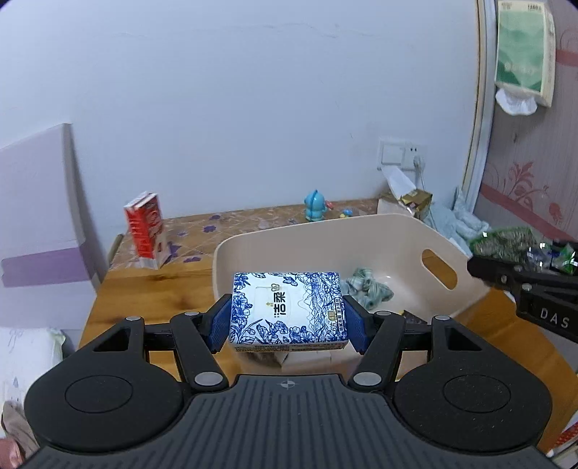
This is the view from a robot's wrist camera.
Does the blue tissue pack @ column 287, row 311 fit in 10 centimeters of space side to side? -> Yes.
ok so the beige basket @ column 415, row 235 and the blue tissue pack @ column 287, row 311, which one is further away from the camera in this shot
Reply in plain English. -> Ranking the beige basket @ column 415, row 235 and the blue tissue pack @ column 287, row 311 by depth, the farther comes out as the beige basket.
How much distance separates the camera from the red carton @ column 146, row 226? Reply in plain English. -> The depth of the red carton @ column 146, row 226 is 40.2 centimeters.
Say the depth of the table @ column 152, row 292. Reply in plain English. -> The table @ column 152, row 292 is at a depth of 39.6 centimeters.
